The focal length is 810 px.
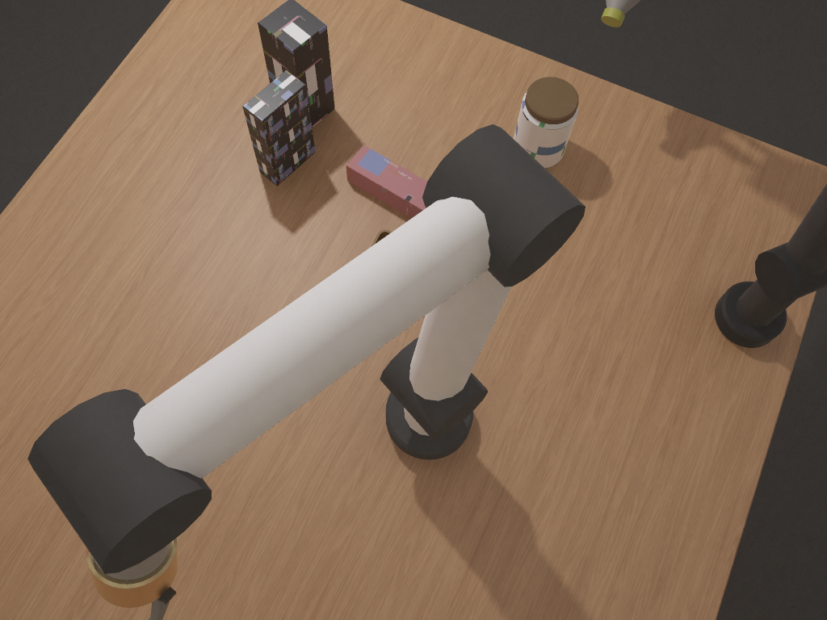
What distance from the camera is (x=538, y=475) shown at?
3.581 ft

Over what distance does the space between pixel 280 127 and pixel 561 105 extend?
40.6cm

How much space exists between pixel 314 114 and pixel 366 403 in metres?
0.474

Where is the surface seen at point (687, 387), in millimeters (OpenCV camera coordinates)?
(387, 109, 1147)

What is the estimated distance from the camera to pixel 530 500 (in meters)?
1.078

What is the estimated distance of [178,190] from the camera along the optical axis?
49.26 inches

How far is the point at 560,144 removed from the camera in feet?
4.041

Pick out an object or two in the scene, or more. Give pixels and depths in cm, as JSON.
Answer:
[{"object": "jar", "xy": [547, 119], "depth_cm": 117.2}]

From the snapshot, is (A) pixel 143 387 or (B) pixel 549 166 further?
(B) pixel 549 166

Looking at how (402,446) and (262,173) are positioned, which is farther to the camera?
(262,173)

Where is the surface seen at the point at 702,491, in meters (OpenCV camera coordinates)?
(0.387, 0.243, 1.089)

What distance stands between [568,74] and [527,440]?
63.3 cm

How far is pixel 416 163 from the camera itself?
4.208ft

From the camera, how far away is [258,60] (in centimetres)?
135.4

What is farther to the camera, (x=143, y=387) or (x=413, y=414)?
(x=143, y=387)

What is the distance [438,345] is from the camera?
2.717ft

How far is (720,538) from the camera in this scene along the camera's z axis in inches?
41.92

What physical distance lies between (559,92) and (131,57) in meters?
0.708
